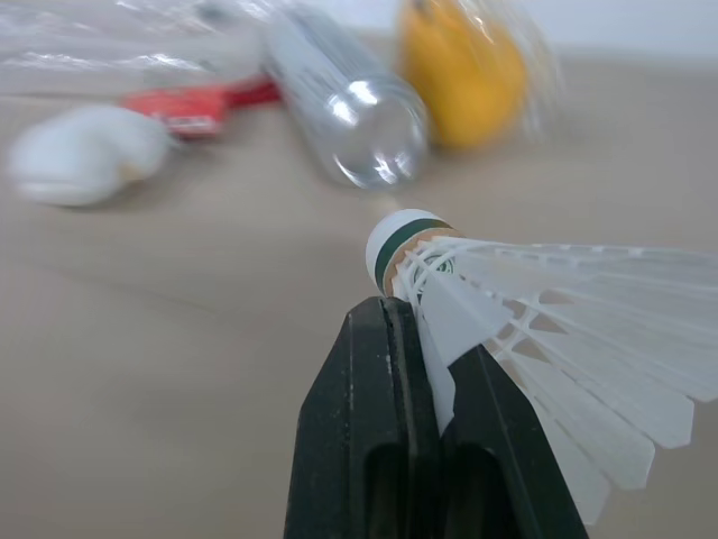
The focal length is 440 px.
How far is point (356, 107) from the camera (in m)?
0.209
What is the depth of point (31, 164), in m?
0.198
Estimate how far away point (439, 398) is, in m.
0.063
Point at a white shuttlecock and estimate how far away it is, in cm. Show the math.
Pixel: (73, 160)
Edges: (16, 185), (162, 124)
Apparent size = √((162 − 16)² + (185 − 124)²) = 158 px
Actual size ≈ 7.5 cm
Distance from the camera = focal length × actual size ÷ apparent size = 440 × 7.5 ÷ 158 = 20.9 cm
